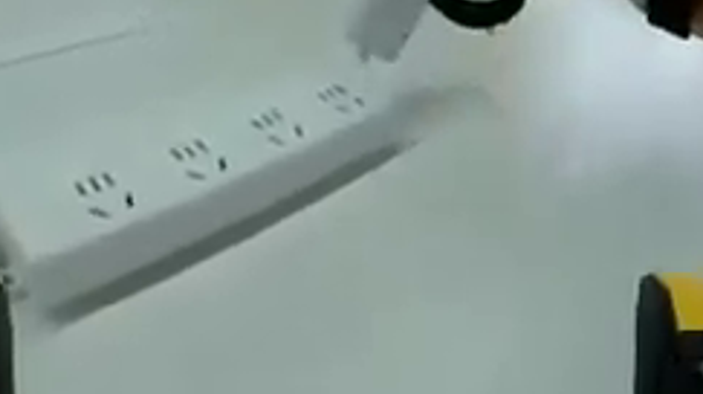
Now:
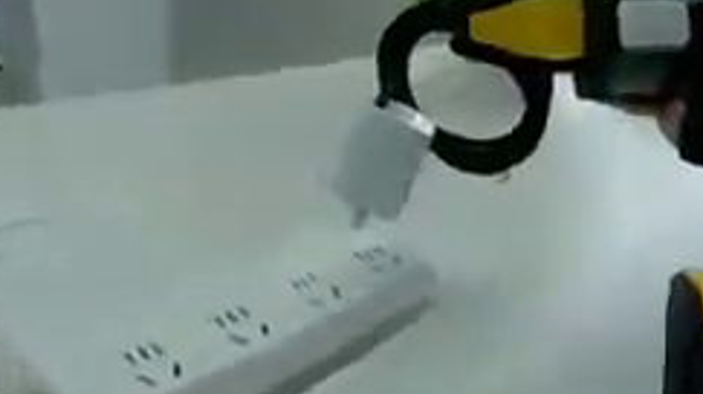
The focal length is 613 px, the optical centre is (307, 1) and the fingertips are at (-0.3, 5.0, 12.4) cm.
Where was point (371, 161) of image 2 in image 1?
[379, 16]
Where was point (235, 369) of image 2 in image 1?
[193, 204]
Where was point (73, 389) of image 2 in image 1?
[24, 227]
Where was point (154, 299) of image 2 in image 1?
[113, 132]
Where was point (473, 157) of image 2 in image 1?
[465, 14]
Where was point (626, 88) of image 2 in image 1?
out of view
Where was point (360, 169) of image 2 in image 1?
[370, 22]
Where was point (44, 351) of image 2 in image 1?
out of view
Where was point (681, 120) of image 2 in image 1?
out of view
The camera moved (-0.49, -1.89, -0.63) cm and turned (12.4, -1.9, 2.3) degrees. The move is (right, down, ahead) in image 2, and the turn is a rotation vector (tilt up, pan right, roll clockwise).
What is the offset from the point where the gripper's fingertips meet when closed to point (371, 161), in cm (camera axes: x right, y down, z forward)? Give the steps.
Same point in image 1: (379, 16)
Lens distortion: too large to triangulate
Estimated depth ≈ 26.8 cm
Right of the camera ≈ 2.9 cm
Down from the camera ≈ 7.2 cm
Offset = (right, down, depth) − fingertips = (2.9, 7.2, 26.8) − (-0.3, 5.0, 12.4) = (3.2, 2.2, 14.4) cm
Between the fingers? no
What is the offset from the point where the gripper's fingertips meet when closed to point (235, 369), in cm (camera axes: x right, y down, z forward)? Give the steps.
Same point in image 1: (193, 204)
Lens distortion: too large to triangulate
Estimated depth ≈ 20.9 cm
Right of the camera ≈ -2.8 cm
Down from the camera ≈ 14.4 cm
Offset = (right, down, depth) − fingertips = (-2.8, 14.4, 20.9) − (-0.3, 5.0, 12.4) = (-2.5, 9.4, 8.5) cm
Between the fingers? no
